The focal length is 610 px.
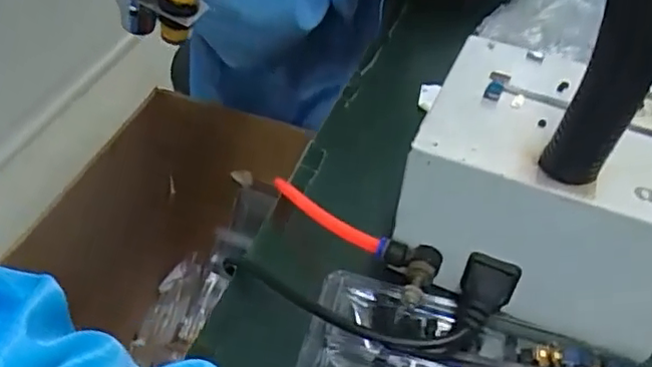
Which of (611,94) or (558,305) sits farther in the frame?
(558,305)

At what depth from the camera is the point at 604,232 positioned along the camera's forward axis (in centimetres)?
30.8

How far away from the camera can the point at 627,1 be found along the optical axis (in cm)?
24.5

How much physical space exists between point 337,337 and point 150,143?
0.65 meters

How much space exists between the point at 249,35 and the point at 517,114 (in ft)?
1.27

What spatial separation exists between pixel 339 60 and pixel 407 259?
0.43 m

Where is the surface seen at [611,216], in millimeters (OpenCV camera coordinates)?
(137, 16, 299)

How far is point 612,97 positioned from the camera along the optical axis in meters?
0.28

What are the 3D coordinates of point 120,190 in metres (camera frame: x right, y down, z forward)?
(-0.335, 0.011, 0.988)

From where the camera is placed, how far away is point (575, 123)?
0.29 meters

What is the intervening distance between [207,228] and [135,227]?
132mm

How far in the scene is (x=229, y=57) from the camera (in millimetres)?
699

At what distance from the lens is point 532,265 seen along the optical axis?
0.34m

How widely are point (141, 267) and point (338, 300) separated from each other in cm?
75.7

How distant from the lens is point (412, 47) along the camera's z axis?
565 mm

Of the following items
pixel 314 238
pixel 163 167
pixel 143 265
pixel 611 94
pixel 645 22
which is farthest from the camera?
pixel 143 265

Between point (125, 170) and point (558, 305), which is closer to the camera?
point (558, 305)

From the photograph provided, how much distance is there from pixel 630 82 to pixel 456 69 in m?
0.11

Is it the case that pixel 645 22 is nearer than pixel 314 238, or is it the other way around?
pixel 645 22

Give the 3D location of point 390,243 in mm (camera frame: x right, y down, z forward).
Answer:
(38, 36, 364)

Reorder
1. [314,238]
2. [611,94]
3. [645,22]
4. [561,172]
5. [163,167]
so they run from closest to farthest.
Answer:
1. [645,22]
2. [611,94]
3. [561,172]
4. [314,238]
5. [163,167]

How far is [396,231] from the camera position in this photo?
0.36 m

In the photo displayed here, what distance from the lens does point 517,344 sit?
34.6cm
